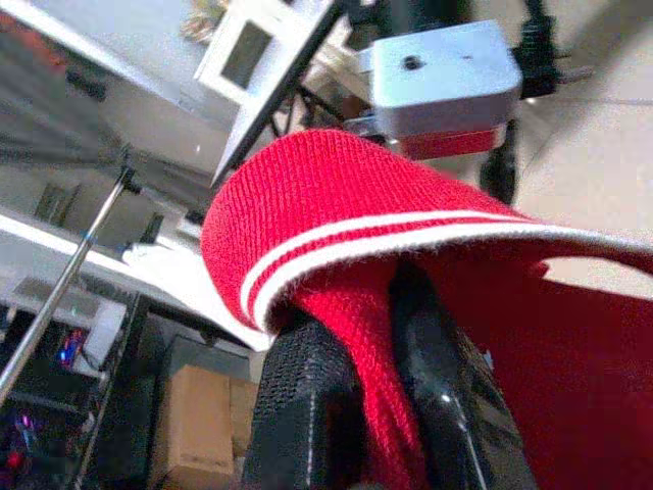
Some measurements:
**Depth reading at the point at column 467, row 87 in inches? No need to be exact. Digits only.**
5

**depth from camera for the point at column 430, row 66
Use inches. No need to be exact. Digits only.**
5

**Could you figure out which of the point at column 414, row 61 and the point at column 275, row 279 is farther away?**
point at column 414, row 61

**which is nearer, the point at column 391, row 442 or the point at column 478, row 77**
point at column 391, row 442

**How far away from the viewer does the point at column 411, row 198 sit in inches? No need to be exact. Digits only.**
3

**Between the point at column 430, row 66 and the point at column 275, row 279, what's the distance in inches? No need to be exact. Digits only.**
4

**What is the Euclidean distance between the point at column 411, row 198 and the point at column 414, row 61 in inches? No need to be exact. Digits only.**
3

